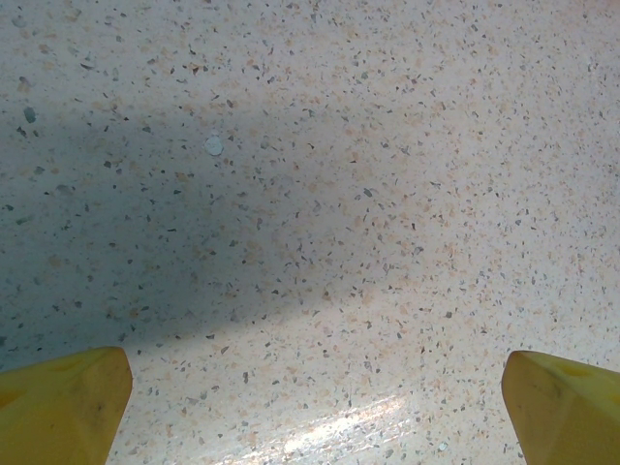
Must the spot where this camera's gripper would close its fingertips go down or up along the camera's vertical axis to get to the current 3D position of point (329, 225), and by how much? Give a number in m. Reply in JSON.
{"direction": "up", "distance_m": 0.037}

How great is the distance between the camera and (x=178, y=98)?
0.150 meters

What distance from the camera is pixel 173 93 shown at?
149mm

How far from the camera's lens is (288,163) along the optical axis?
0.539 feet

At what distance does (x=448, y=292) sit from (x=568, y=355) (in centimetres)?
9.4

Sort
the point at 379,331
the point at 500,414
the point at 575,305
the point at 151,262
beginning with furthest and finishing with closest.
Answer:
the point at 575,305
the point at 500,414
the point at 379,331
the point at 151,262

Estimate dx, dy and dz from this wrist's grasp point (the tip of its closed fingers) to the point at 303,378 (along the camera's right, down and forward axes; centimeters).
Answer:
(-0.4, 2.7, 6.5)

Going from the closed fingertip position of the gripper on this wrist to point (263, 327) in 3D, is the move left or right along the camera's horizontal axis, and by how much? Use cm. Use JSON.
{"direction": "left", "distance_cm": 2.0}

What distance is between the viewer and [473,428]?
0.187 metres

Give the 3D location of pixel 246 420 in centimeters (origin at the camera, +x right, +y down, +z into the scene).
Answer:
(-2.5, 7.5, 14.8)

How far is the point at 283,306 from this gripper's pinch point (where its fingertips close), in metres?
0.066

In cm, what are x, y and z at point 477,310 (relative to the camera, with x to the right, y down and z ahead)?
(8.7, 4.1, 19.4)

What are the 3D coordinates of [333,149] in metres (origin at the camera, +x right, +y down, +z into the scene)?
(0.011, -0.038, 0.173)

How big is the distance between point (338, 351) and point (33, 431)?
0.387ft

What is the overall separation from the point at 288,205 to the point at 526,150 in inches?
5.96

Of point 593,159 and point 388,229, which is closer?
point 388,229

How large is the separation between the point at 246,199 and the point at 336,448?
113mm

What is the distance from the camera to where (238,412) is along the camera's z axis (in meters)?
0.147

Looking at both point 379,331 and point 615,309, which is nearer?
point 379,331

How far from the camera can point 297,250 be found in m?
0.162

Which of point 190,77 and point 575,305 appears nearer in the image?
point 190,77

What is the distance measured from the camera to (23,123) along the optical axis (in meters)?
0.130

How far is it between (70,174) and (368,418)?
156 millimetres

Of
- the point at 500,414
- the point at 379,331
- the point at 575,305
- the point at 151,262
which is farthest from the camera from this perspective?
the point at 575,305

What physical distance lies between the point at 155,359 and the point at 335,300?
76 mm

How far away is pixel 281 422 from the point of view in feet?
0.501

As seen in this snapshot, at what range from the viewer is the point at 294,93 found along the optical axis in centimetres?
16.8
